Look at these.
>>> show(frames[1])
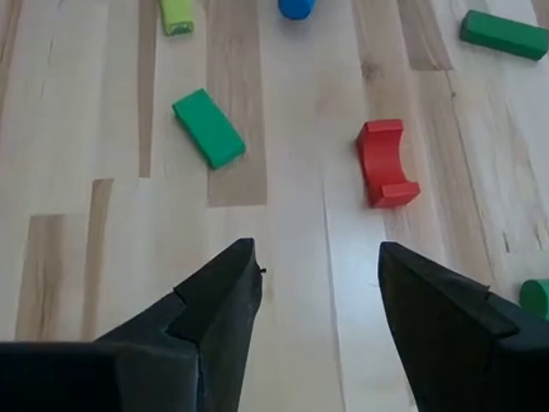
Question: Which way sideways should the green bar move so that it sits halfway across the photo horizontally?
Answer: left

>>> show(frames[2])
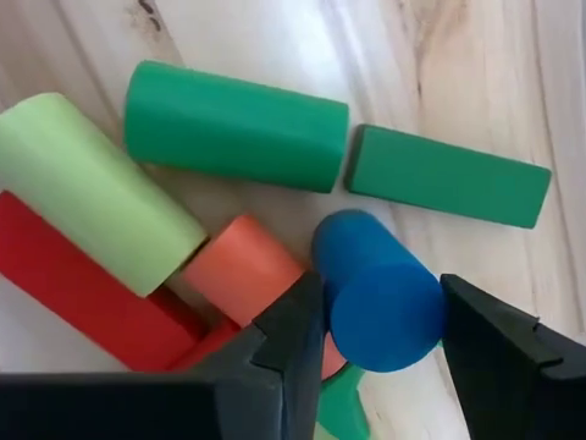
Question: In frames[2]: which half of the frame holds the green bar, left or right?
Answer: right

